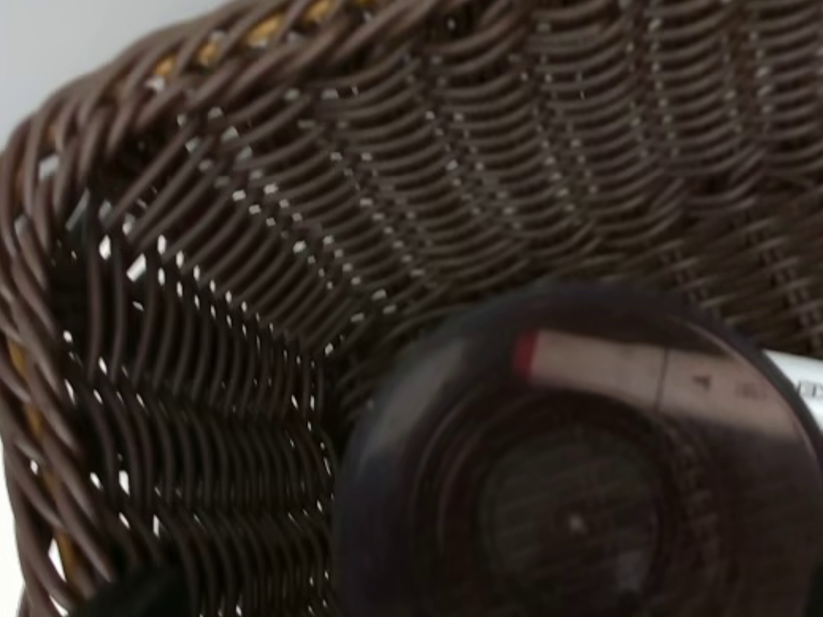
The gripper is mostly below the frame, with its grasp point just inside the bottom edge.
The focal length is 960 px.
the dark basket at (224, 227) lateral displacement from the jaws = Left 5 cm
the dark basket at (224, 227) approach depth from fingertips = 9 cm
